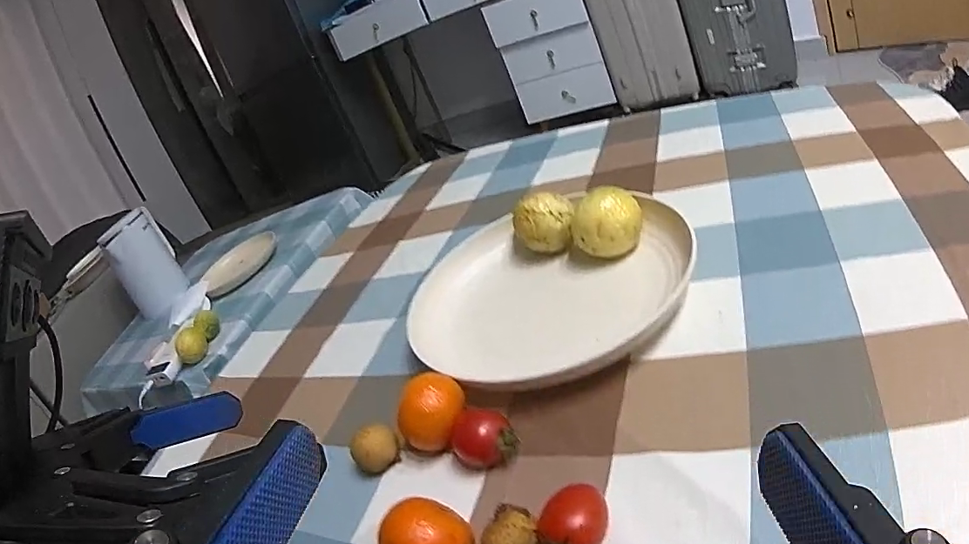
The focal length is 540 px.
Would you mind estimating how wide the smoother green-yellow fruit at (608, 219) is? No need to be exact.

Around 5 cm, I'd say.

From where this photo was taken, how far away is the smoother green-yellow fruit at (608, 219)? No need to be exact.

35 cm or so.

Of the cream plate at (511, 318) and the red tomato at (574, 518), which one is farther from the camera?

That's the cream plate.

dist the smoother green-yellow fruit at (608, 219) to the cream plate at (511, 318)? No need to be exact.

About 9 cm.

